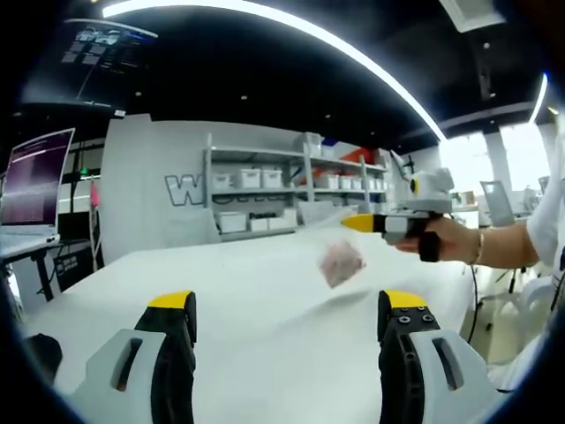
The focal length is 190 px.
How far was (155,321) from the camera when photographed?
61mm

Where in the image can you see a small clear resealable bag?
[341,262]

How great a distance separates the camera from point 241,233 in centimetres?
263.1

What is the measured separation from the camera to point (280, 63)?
197.7cm

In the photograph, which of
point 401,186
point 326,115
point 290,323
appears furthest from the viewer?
point 401,186

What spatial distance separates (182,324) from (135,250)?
3078 millimetres

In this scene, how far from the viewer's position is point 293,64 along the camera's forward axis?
2.011 metres

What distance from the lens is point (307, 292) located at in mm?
332

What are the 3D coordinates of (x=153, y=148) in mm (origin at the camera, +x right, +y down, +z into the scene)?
(-2153, -1027, 2351)

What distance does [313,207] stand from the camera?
5.563 feet

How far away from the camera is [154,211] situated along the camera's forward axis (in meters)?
2.371

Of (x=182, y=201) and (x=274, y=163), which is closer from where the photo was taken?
(x=182, y=201)

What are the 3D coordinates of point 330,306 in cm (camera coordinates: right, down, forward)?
(7.0, 14.9, 26.4)

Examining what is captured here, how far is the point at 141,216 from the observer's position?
2236 mm

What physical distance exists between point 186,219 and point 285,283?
1247mm

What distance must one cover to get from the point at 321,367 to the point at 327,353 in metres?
0.022

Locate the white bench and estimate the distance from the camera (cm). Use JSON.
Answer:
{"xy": [264, 299], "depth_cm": 30.9}

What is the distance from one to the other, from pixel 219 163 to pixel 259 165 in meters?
0.726

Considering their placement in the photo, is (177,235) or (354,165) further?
(354,165)
